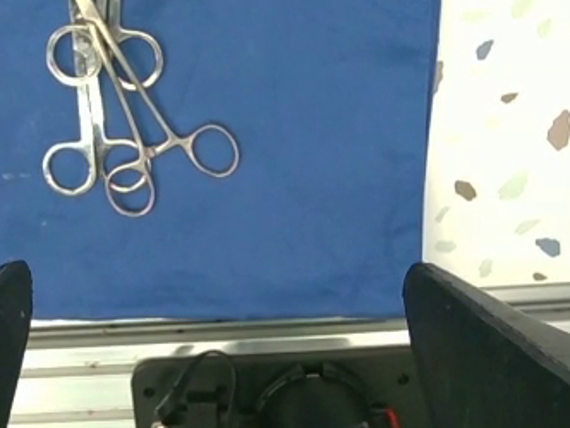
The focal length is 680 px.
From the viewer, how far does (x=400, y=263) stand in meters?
0.362

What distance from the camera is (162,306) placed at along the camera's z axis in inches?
14.12

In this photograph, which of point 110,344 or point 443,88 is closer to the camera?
point 443,88

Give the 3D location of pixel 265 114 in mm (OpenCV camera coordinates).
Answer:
(-10, -50, 338)

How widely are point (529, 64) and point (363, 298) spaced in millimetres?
145

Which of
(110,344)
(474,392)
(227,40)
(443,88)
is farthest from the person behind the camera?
(110,344)

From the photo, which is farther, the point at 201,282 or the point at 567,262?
the point at 567,262

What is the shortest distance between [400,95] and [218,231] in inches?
4.52

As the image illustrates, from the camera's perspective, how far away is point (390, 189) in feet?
1.162

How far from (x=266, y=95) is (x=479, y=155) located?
4.57 inches

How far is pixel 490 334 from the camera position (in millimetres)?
106

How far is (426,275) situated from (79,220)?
24.6 centimetres

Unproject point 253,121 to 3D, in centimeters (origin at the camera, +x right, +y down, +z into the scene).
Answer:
(-1.6, -4.6, 33.8)

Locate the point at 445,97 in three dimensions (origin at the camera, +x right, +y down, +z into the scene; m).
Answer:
(0.080, -0.059, 0.349)

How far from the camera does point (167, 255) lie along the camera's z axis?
1.159ft

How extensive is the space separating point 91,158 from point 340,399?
0.180 m

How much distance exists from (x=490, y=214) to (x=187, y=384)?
0.189 m

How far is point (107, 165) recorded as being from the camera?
0.337m

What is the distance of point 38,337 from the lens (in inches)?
14.43

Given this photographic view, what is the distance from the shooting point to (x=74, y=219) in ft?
1.129

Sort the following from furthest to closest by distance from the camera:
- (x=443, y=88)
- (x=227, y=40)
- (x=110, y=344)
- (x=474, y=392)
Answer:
1. (x=110, y=344)
2. (x=443, y=88)
3. (x=227, y=40)
4. (x=474, y=392)

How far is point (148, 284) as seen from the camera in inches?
14.02
